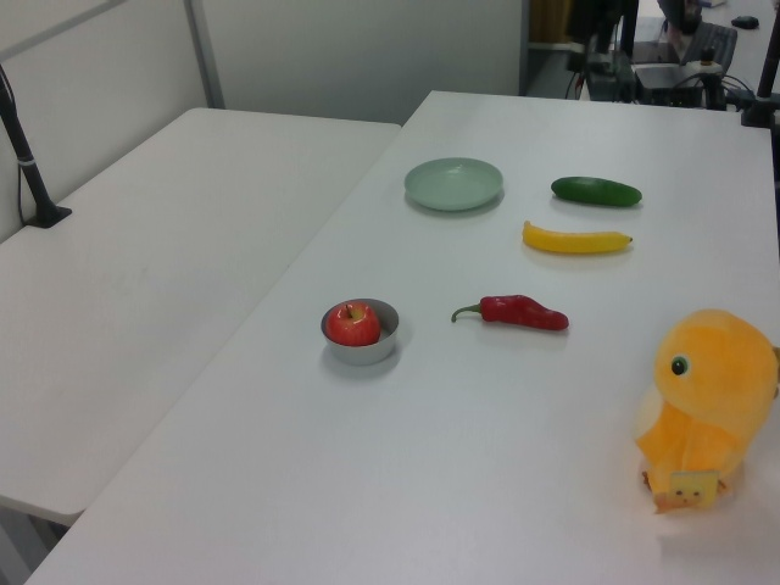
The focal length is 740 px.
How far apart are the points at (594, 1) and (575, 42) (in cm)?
5.5
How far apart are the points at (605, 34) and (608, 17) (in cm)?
2.1
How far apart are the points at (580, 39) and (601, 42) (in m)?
0.120
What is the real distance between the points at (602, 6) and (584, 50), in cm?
5.2
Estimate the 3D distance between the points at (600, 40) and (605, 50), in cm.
1.4
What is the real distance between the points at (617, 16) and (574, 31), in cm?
11.1
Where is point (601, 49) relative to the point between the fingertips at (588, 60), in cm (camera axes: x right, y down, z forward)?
2.5, -2.3, 2.8
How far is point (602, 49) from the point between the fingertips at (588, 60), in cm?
4.4
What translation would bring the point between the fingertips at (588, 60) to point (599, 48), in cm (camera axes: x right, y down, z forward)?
2.2, -2.5, 2.9
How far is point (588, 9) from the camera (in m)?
0.845
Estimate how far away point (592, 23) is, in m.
0.874
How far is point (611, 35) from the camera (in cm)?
95.7
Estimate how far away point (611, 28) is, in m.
0.953
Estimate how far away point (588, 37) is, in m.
0.874
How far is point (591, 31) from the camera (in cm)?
87.3
